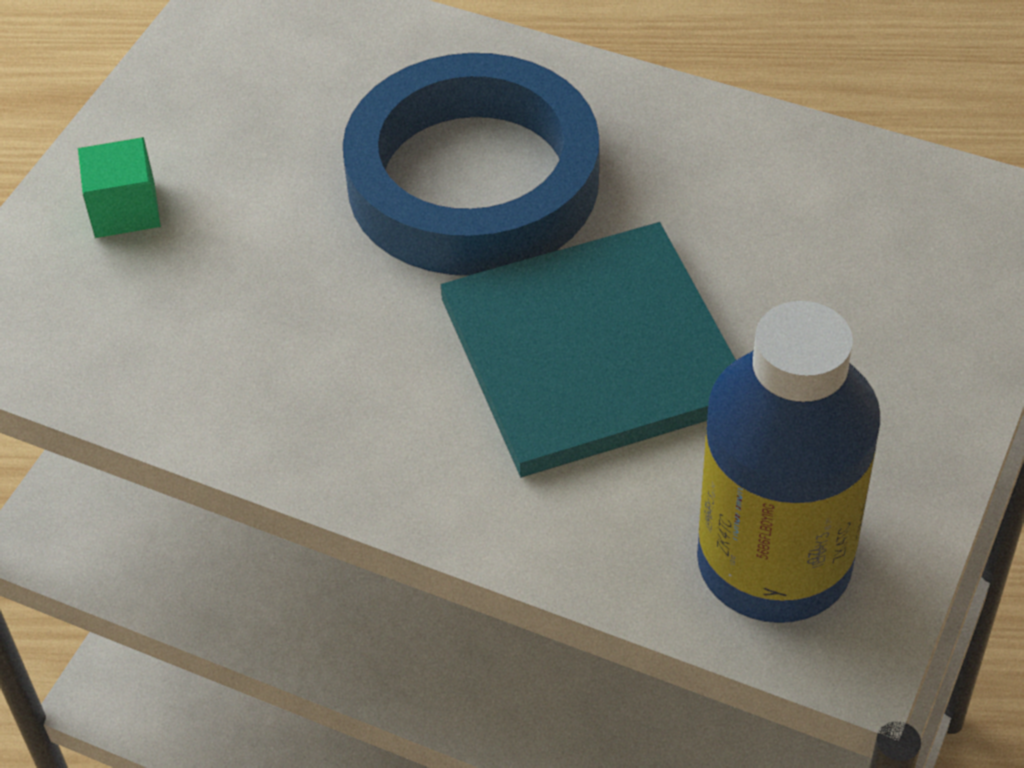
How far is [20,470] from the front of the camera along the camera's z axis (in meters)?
1.315

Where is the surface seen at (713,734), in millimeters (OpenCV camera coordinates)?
(84, 146, 841)

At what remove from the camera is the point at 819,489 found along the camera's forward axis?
64.5cm

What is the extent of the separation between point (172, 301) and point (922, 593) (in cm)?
31.5

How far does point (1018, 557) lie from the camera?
1.251 metres

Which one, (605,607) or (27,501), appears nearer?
(605,607)

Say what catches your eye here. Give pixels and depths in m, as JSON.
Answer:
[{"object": "bottle", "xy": [787, 468], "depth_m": 0.639}]

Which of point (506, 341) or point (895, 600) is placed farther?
point (506, 341)

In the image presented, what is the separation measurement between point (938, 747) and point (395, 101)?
1.759 feet

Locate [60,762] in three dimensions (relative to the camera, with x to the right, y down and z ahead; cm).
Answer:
(-23.4, 19.6, 104.8)

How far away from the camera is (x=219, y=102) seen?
87.8cm

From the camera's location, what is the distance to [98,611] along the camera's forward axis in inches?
34.93

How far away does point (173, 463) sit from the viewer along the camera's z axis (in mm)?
758

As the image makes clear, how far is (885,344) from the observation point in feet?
2.570

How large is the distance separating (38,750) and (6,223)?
12.54 inches

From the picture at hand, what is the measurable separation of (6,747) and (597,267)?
574 millimetres

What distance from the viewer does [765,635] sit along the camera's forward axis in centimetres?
70.4

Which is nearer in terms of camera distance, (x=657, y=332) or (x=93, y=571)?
(x=657, y=332)
